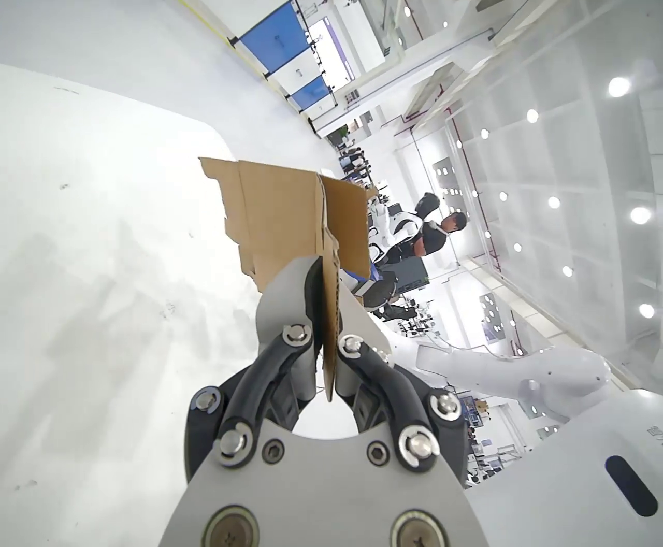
Say the depth of point (320, 263). [mm] Return JSON.
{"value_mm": 117}

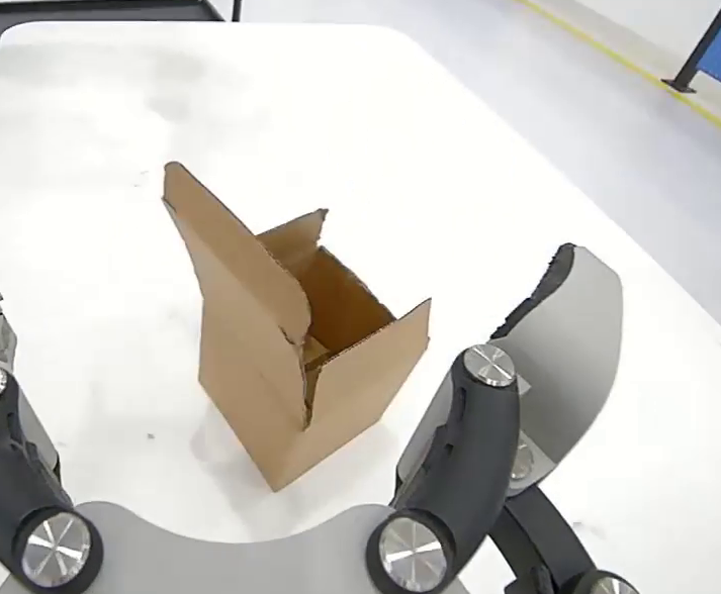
Say the depth of point (660, 55). [mm] Return JSON.
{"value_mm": 2889}

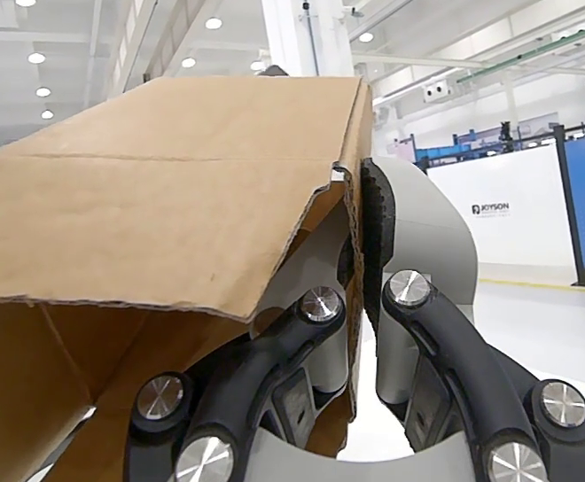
Say the depth of the box @ (127, 221). [mm] Return JSON.
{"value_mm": 86}

